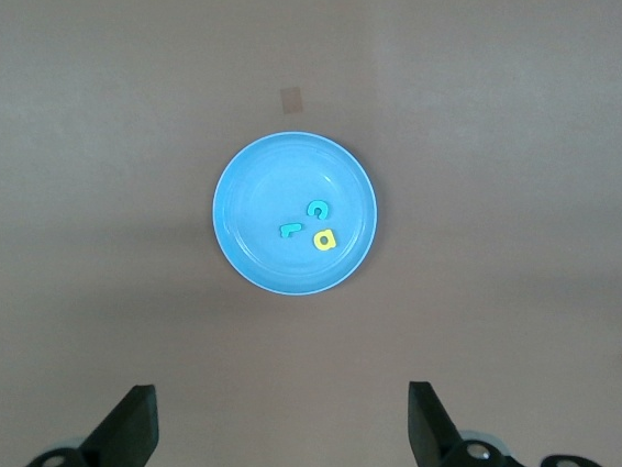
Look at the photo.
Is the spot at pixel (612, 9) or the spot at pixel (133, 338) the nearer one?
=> the spot at pixel (612, 9)
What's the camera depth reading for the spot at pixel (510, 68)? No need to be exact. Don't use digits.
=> four hundred eighty-nine millimetres
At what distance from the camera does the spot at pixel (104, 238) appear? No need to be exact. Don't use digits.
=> five hundred fifty-one millimetres
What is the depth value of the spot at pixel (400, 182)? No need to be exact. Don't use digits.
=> five hundred nineteen millimetres
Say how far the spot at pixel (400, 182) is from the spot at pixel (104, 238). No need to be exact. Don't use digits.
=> three hundred eighty-four millimetres
